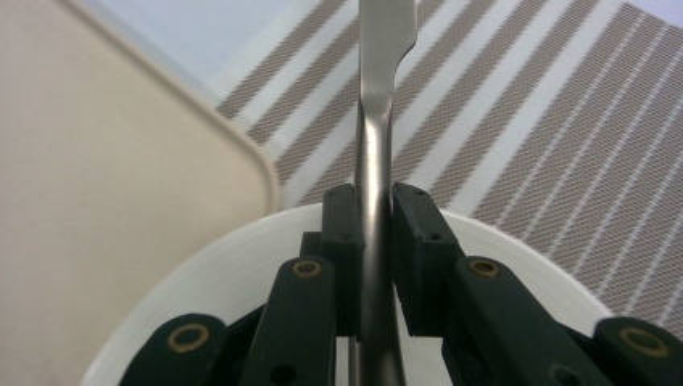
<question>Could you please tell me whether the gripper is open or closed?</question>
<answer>Closed around an object</answer>
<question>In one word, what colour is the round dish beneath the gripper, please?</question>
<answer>White</answer>
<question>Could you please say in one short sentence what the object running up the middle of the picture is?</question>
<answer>It is a metal knife.</answer>
<question>Would you say point (429, 174) sits under 20 centimeters away from the camera?</question>
<answer>Yep</answer>
<question>Camera-to-striped placemat located at (546, 121) range, in cm? No need to be exact.</question>
<answer>17 centimeters</answer>
<question>Work out how far the metal knife located at (376, 137) is from the camera's viewpoint. Give it in cm. No need to be exact.</question>
<answer>11 centimeters</answer>
